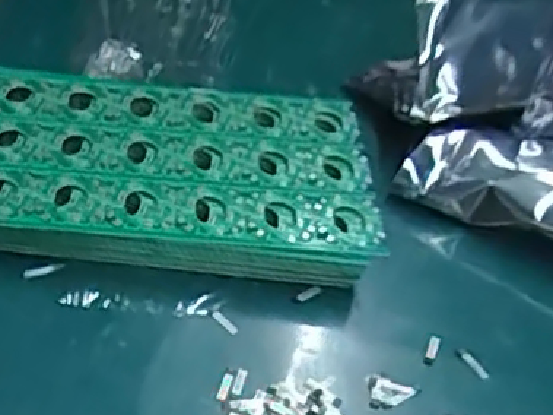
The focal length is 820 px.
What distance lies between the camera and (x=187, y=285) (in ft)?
1.33

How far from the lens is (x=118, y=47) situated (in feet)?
1.73

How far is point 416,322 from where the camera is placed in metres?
0.41

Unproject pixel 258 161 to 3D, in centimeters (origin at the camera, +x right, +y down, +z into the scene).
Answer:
(-1.0, -2.4, 43.5)

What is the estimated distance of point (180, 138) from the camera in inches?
17.19

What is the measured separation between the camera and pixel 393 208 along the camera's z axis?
47.6 cm

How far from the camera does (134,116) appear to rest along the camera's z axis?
443mm

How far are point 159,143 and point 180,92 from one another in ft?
0.14

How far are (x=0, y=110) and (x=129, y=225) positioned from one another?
105 millimetres

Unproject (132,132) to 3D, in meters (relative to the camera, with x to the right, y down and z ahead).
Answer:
(-0.077, -0.040, 0.433)

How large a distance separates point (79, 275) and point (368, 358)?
14.2 cm

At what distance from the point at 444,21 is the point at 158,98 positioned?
16.3 cm

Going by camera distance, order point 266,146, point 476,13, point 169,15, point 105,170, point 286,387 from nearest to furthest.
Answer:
1. point 286,387
2. point 105,170
3. point 266,146
4. point 476,13
5. point 169,15

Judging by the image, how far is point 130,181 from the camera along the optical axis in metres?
0.40

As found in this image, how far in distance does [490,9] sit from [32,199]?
0.28 meters

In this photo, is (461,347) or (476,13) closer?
(461,347)

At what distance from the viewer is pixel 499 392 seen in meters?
0.39

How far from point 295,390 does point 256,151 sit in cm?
13.6

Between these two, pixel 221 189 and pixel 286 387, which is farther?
pixel 221 189

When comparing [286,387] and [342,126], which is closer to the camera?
[286,387]

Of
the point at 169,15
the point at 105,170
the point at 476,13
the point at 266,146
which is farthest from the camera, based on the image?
the point at 169,15

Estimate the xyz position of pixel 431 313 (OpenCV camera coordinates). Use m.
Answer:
(0.074, 0.052, 0.421)

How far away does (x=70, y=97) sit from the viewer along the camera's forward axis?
0.44m
